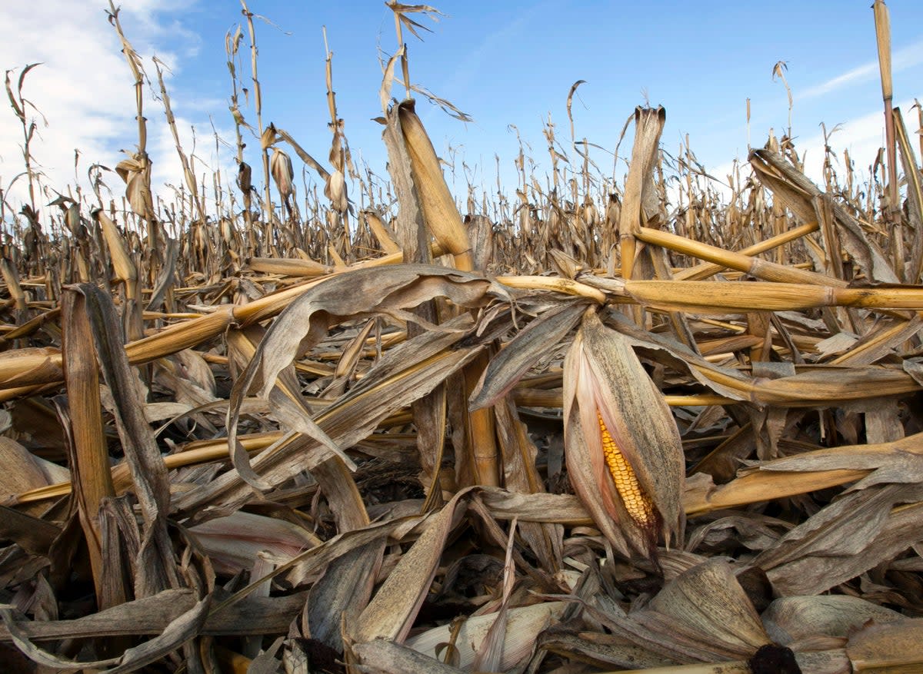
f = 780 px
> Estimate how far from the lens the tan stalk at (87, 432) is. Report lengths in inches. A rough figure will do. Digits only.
25
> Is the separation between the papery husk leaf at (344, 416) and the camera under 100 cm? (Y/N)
Y
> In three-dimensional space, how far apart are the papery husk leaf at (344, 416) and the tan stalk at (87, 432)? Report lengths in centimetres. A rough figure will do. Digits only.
21
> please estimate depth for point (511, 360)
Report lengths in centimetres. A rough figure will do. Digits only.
67
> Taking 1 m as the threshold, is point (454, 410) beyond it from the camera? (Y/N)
N
